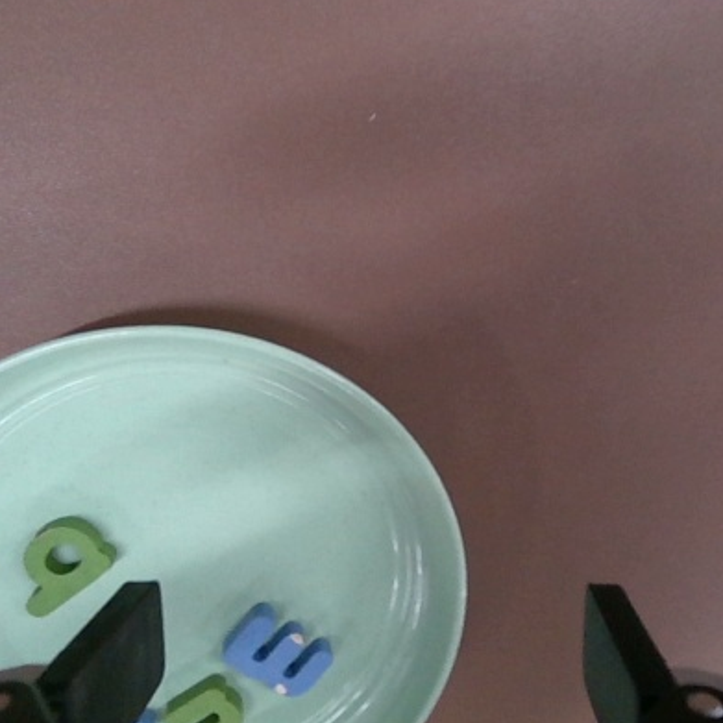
Q: how much further forward from the gripper tips to the green plate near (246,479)
Write numbers in words.
A: Eighty-nine millimetres
Q: How do I reposition the tool tip sideways and up or down so it's aimed at the green plate? Write numbers in words.
A: Left by fifty millimetres / up by ten millimetres
